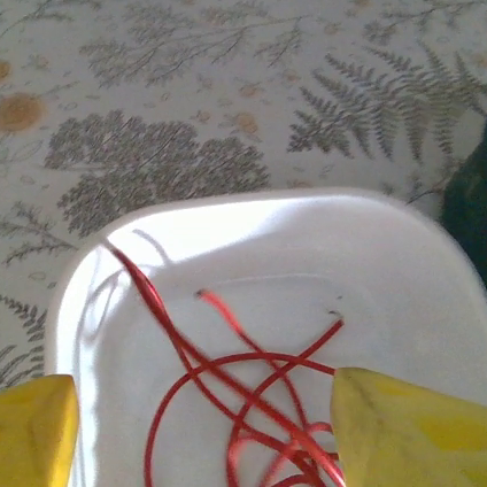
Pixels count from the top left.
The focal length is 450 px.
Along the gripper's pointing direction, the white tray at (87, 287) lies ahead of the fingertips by 0.076 metres.
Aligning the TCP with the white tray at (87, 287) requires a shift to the left.
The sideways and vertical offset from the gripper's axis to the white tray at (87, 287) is 0.044 metres to the left and 0.023 metres down.
